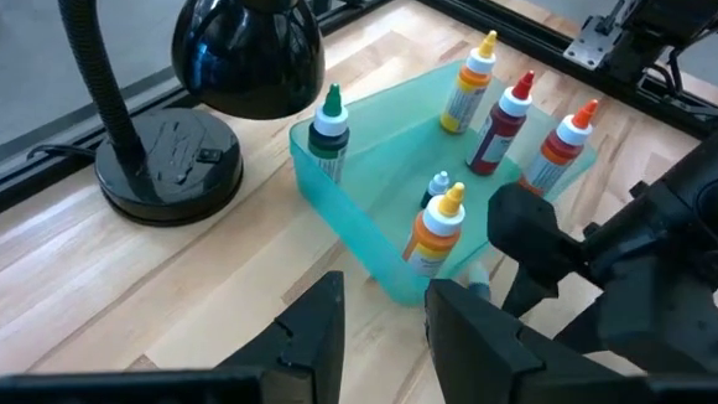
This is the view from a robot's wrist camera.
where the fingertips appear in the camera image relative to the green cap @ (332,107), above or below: below
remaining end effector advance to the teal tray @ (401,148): 35.4 centimeters
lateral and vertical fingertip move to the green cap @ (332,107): 2.8 centimeters left; 3.1 centimeters up
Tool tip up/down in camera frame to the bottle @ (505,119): up
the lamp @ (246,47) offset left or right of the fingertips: 8.8 centimeters left
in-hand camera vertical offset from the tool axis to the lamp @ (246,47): 7.4 centimeters up
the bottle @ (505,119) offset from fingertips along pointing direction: 30.2 centimeters
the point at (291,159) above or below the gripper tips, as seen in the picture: above
